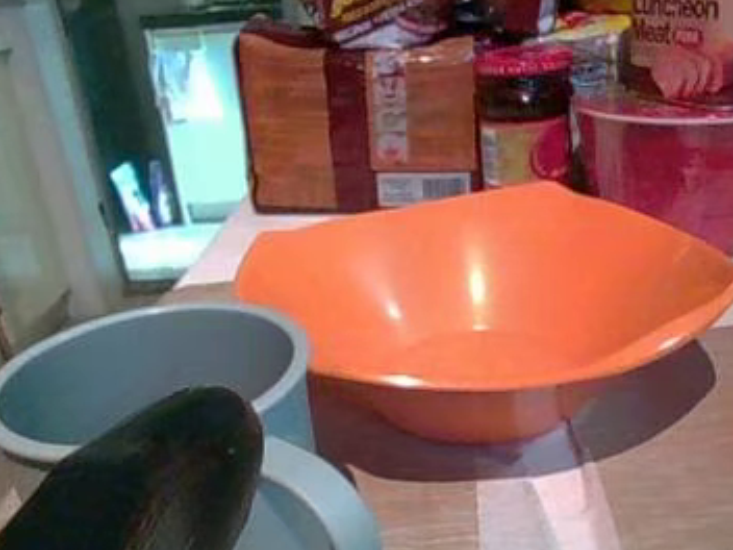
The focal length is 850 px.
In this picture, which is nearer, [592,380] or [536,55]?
[592,380]

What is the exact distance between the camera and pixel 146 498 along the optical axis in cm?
7.5

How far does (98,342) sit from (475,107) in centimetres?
33.9

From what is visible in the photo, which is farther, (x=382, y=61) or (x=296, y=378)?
(x=382, y=61)

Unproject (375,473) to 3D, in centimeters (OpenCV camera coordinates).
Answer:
(0.4, 7.3, 30.7)

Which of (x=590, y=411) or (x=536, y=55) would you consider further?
(x=536, y=55)

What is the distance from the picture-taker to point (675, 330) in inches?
10.45

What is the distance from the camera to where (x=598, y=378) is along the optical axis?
25.5cm

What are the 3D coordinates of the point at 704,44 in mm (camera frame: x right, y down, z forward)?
(173, -117, 433)

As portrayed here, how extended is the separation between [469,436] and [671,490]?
0.073 m

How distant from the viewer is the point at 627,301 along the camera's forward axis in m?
0.352

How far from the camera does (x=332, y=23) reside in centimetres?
56.1

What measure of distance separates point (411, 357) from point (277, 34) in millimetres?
296

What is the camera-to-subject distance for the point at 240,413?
0.332 ft

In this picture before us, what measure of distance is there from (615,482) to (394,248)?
160 mm

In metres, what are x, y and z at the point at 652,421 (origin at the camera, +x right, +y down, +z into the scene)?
(0.111, 0.057, 0.318)

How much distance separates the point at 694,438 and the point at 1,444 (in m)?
0.232

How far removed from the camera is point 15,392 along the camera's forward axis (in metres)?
0.226

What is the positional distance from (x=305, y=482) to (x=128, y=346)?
92 millimetres

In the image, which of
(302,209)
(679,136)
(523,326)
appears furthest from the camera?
(302,209)

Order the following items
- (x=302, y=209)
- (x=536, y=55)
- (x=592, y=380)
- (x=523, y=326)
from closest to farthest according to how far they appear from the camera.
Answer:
1. (x=592, y=380)
2. (x=523, y=326)
3. (x=536, y=55)
4. (x=302, y=209)

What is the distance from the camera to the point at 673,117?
0.432m

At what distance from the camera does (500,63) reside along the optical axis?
0.508 m
